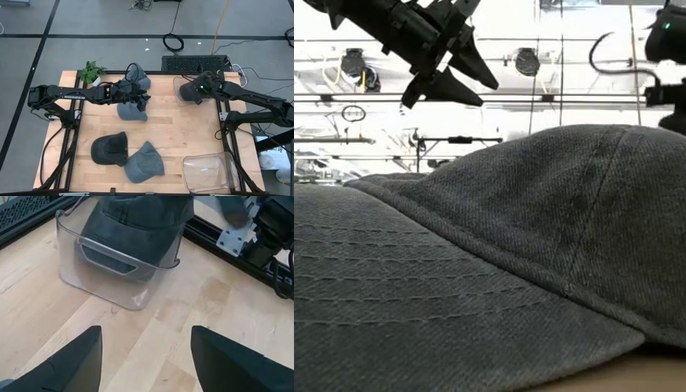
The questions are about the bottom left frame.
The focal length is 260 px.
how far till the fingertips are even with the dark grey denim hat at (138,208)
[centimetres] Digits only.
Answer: 30.3
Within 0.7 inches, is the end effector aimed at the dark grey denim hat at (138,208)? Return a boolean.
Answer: False
